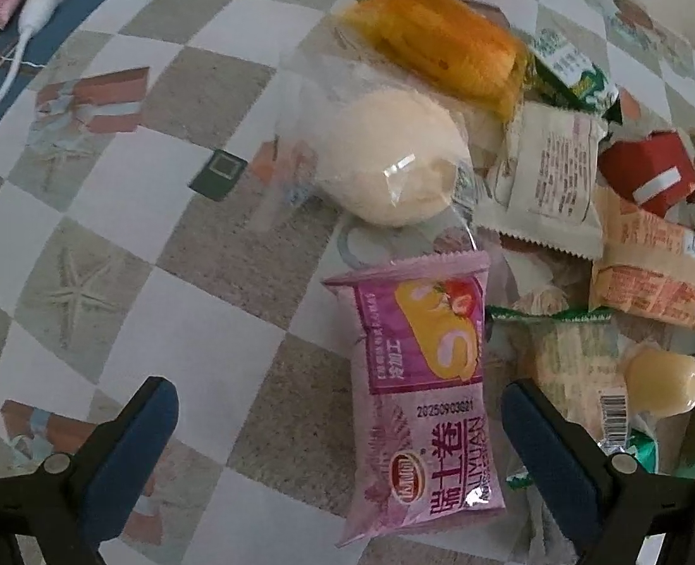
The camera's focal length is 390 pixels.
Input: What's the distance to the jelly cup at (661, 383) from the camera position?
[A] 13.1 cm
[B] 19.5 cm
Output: [A] 13.1 cm
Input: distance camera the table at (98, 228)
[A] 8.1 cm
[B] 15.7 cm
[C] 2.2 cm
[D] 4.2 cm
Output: [B] 15.7 cm
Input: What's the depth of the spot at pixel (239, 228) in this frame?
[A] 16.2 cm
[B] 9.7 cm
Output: [A] 16.2 cm
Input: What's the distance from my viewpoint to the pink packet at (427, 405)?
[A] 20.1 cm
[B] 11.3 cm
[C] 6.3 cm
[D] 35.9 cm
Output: [B] 11.3 cm
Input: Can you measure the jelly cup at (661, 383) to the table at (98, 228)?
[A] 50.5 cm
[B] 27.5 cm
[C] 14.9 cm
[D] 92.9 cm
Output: [B] 27.5 cm
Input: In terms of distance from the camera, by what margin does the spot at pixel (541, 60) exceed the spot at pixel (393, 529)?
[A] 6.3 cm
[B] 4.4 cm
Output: [A] 6.3 cm
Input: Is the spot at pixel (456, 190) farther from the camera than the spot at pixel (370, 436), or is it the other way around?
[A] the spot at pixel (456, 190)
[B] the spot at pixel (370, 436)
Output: [A] the spot at pixel (456, 190)
